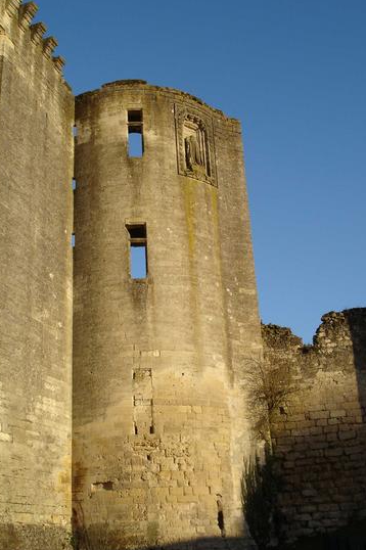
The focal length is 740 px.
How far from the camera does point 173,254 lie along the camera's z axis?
17.6 m

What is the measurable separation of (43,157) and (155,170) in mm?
2819

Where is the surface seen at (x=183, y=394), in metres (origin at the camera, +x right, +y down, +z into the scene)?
(0.01, 2.60, 16.25)

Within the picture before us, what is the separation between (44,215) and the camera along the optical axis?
16641mm

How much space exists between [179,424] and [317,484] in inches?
145

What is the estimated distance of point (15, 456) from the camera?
13.9 m

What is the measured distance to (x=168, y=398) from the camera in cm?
1611

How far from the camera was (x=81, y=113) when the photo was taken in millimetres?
19189

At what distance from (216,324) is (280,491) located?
408cm

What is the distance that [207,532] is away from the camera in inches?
602

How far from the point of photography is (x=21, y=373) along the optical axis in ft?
47.7

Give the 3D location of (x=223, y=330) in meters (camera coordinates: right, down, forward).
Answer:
(0.96, 1.32, 17.60)

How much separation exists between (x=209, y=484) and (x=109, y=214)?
665 cm

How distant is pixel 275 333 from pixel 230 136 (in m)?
5.73

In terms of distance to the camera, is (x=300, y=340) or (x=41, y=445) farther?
(x=300, y=340)

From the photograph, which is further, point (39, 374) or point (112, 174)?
point (112, 174)

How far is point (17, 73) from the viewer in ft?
54.2

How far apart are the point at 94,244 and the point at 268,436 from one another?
19.9 feet

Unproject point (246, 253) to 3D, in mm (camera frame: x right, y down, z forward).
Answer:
(1646, -566, 19158)

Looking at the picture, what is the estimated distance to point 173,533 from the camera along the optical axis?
49.2ft

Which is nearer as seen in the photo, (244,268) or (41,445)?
(41,445)
